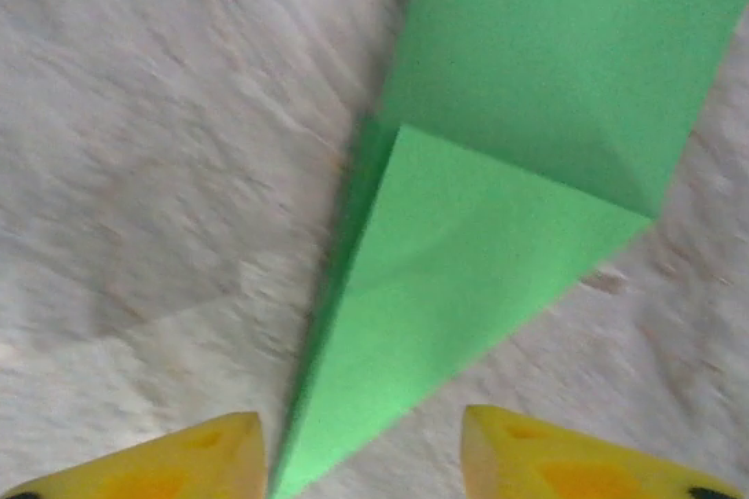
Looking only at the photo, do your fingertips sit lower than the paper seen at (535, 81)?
yes
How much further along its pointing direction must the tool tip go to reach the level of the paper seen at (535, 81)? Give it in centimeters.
7.3 cm
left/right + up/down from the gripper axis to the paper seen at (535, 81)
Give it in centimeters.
4.5 cm to the right; 4.8 cm up
